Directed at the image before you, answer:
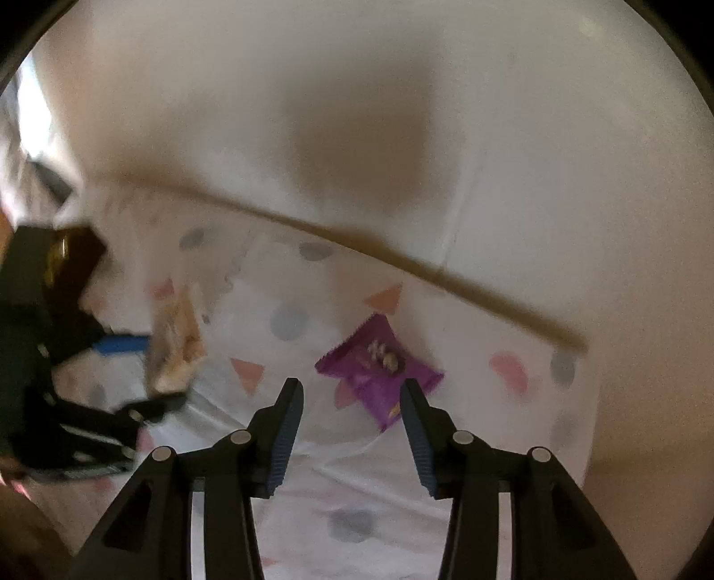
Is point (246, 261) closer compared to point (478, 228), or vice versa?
point (478, 228)

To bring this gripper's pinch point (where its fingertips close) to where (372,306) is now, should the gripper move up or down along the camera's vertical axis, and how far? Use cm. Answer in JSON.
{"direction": "up", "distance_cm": 3.8}

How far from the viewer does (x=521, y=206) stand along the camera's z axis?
0.135 m

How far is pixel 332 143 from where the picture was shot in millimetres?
165

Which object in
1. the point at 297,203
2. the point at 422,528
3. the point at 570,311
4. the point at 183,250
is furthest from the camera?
the point at 183,250

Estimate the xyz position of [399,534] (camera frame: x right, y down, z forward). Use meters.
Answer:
(0.033, 0.152, 0.135)

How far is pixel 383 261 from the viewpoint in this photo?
0.797 feet

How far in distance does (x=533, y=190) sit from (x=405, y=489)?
0.205 meters

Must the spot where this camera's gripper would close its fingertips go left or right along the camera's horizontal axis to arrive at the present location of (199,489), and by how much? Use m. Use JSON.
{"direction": "left", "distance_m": 0.045}

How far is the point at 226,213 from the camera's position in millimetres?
279

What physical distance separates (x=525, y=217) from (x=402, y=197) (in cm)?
8.5

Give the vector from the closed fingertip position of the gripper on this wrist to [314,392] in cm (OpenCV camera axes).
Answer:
(-2.6, 2.3, 5.7)

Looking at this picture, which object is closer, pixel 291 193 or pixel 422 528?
pixel 422 528

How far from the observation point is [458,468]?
0.063 meters

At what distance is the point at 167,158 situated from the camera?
0.237 metres

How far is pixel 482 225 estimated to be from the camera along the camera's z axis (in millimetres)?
161

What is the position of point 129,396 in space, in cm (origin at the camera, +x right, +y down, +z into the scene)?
(-20.1, 8.0, 18.0)

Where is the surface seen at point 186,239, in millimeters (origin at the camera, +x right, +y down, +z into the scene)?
(-184, -78, 263)

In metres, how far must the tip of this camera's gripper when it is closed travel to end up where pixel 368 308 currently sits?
0.099

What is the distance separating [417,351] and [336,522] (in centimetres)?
13.8

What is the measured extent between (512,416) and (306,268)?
214mm

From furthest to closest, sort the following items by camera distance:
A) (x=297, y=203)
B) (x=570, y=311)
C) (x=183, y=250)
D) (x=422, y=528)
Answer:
(x=183, y=250) > (x=297, y=203) > (x=570, y=311) > (x=422, y=528)

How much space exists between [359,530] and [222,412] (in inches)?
5.12

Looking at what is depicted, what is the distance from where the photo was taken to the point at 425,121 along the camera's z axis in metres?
0.125

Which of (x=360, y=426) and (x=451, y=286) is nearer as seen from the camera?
(x=360, y=426)

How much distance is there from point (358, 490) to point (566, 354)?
21.8cm

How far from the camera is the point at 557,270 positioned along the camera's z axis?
152 millimetres
